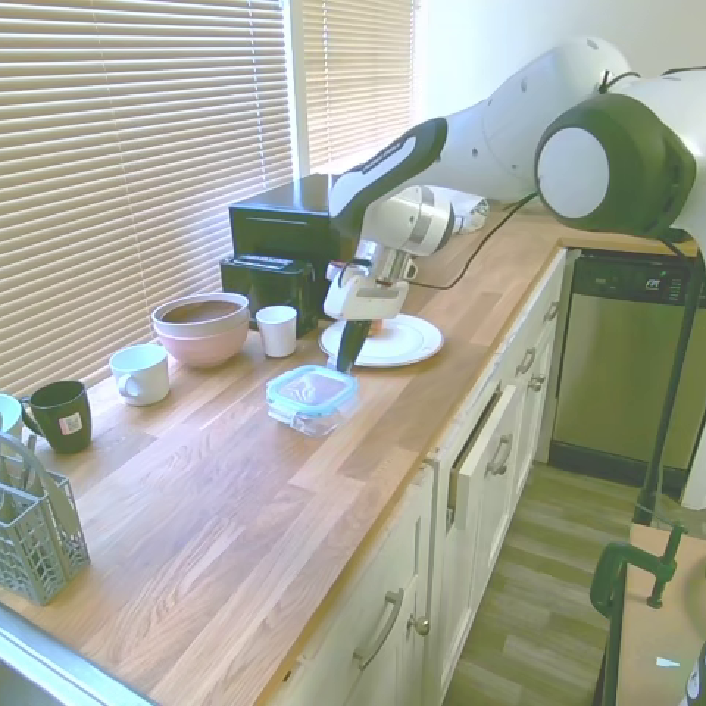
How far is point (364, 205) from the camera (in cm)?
74.7
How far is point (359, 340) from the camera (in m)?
0.973
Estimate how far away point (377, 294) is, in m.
0.948
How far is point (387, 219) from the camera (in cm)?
78.3
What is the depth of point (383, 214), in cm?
77.8
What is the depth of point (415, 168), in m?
0.647
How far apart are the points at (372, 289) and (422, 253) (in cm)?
12.4
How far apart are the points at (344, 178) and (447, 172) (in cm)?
19.0
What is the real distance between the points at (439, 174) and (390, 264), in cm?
27.0
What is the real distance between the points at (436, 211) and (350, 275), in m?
0.157
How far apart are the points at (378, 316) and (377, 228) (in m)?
0.219
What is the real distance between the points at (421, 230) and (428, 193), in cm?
5.5
